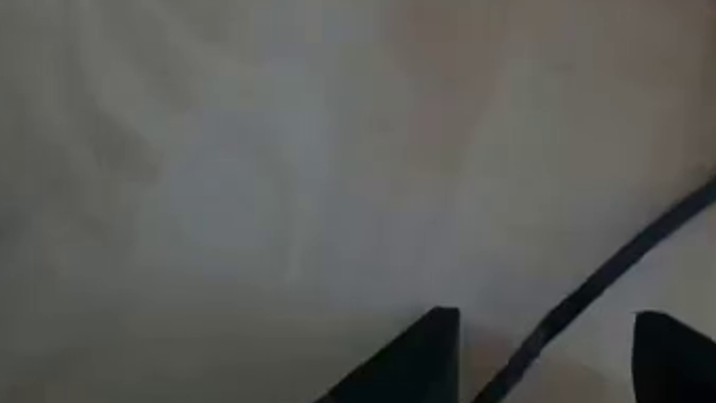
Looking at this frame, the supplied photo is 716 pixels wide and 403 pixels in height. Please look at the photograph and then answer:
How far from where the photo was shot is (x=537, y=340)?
0.113m

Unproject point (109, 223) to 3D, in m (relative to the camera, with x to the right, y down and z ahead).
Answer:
(-0.034, 0.003, 0.103)

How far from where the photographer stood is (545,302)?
0.115 meters

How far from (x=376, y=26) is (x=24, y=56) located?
0.168ft

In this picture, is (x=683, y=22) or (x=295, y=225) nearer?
(x=295, y=225)

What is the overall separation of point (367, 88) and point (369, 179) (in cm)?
1.5

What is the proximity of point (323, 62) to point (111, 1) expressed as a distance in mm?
31

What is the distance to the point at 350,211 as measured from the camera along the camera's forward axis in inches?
4.34

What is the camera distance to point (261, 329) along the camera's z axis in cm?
10.4

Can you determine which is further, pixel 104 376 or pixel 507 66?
pixel 507 66

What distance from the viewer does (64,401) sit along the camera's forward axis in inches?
3.86

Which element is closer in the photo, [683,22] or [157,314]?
[157,314]

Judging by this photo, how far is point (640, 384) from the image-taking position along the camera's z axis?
0.306ft

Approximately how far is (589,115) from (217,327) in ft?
0.244

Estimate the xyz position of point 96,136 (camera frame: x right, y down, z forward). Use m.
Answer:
(-0.036, -0.009, 0.104)

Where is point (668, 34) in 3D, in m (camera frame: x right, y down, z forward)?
(0.062, -0.034, 0.130)

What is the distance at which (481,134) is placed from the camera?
117mm

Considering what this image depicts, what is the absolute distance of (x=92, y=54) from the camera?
10.6 cm

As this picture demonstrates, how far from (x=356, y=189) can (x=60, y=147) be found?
0.042 metres

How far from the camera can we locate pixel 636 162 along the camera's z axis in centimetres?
12.3

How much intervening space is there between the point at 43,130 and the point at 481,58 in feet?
0.225
